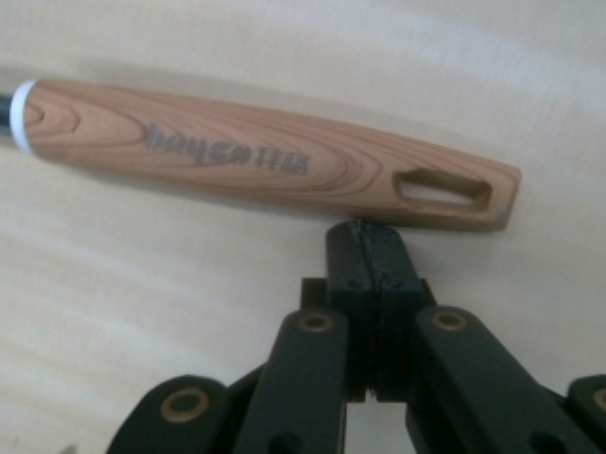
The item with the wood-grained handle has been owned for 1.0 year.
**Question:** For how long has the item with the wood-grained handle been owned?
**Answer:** 1.0 year

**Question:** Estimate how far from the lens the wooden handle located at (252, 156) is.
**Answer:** Approx. 11.0 cm

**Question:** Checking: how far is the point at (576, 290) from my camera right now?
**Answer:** Approx. 11.5 cm

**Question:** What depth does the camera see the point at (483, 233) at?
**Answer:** Approx. 11.7 cm

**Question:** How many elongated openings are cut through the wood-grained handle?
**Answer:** One

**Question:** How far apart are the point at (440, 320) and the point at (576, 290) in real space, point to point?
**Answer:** Approx. 7.0 cm

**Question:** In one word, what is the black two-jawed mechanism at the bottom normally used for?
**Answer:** Gripping

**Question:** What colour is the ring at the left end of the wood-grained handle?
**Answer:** White

